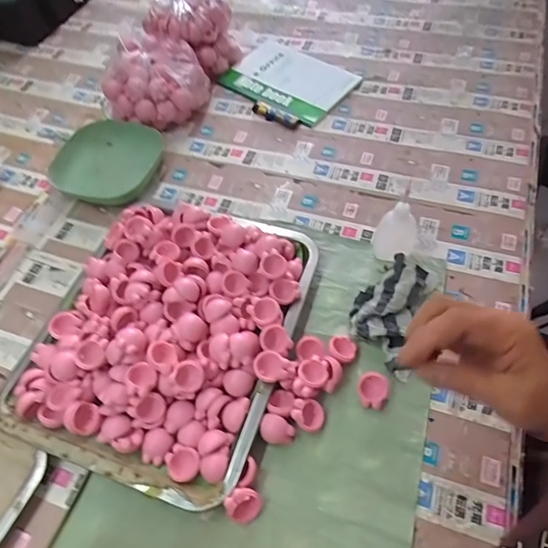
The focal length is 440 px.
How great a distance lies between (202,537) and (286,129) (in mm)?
527

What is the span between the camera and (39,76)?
0.775 meters

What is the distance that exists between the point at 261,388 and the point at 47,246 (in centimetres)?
34.3

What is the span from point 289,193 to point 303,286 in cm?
15.2

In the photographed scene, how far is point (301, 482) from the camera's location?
400mm

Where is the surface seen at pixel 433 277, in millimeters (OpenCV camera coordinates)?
(181, 3, 497)

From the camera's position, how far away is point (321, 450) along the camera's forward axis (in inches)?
16.22

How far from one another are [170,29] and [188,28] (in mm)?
28

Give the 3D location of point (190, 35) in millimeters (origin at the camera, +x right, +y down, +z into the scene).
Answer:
(-127, -364, 667)

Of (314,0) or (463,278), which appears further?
(314,0)

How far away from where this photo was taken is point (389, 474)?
0.396 metres

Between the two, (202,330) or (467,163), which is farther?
(467,163)

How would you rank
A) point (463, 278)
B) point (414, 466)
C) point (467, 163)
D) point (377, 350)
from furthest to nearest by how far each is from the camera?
1. point (467, 163)
2. point (463, 278)
3. point (377, 350)
4. point (414, 466)

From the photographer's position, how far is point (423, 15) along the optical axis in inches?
29.66

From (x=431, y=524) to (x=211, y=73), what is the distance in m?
0.686

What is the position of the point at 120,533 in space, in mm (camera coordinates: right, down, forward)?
(-135, 228, 384)

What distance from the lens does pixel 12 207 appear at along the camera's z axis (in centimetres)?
60.3

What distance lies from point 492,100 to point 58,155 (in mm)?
640

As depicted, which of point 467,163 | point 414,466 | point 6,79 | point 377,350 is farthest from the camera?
point 6,79

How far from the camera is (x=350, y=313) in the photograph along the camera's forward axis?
479 mm

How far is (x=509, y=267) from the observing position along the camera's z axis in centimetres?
50.1

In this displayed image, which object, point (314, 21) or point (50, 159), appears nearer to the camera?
point (50, 159)

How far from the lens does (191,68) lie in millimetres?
640
